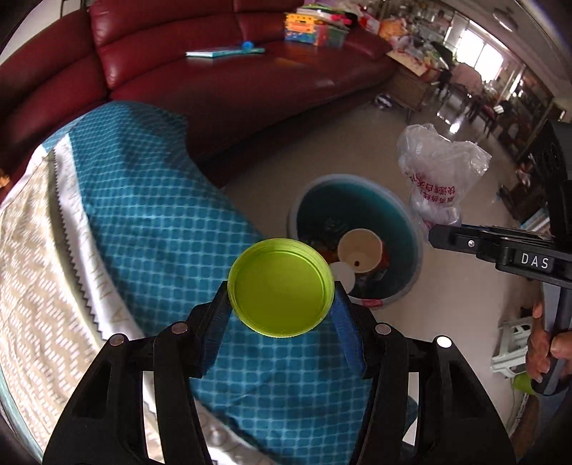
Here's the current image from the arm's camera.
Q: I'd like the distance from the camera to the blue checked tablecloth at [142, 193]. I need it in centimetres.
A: Roughly 20.7 cm.
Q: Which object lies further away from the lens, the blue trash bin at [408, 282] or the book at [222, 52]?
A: The book.
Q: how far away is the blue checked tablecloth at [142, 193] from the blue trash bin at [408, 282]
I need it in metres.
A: Roughly 0.376 m.
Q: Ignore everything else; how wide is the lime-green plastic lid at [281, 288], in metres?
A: Roughly 0.058 m.
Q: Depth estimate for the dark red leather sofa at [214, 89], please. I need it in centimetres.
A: Roughly 50.6 cm.
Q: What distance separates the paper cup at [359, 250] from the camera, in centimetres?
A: Roughly 33.5 cm.
